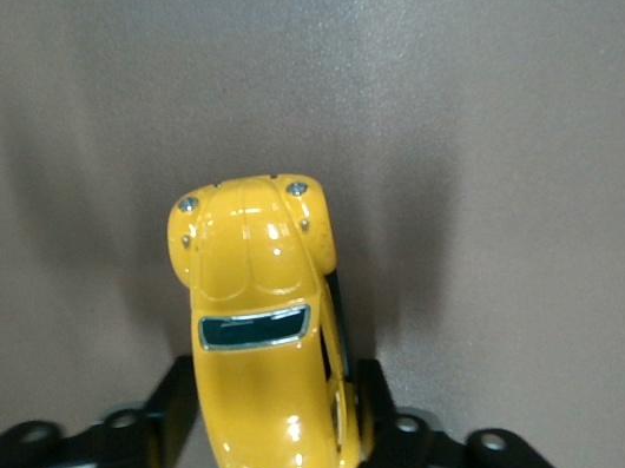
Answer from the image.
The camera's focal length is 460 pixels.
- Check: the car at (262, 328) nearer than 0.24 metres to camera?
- yes
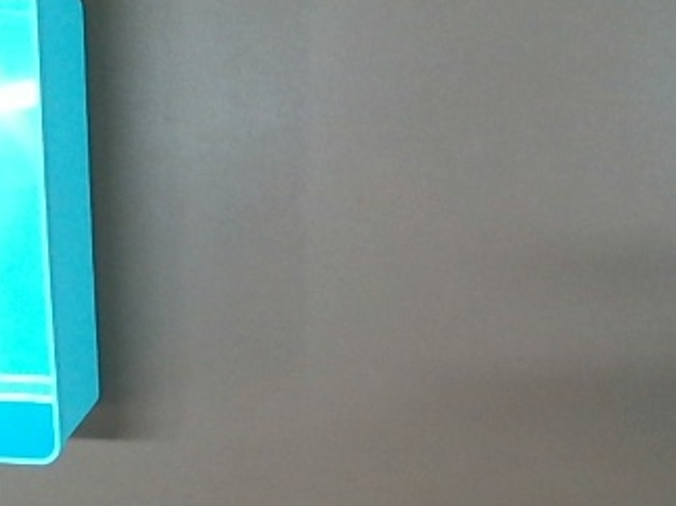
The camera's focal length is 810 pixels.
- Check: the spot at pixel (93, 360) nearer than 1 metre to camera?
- yes
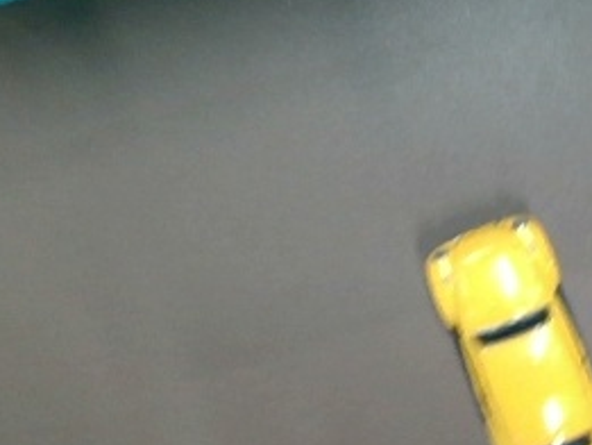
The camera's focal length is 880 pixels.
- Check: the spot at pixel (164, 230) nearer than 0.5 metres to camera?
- yes
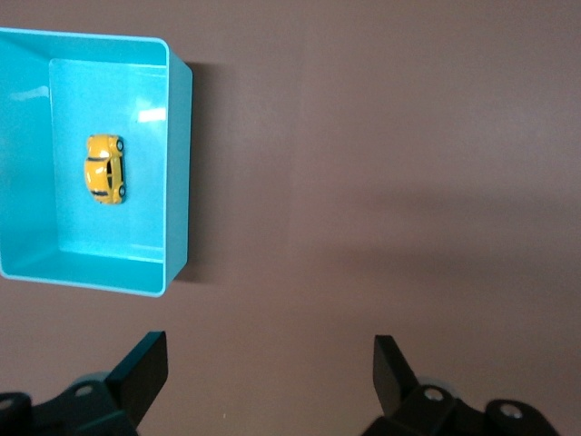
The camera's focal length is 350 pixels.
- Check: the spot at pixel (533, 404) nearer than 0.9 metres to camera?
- yes
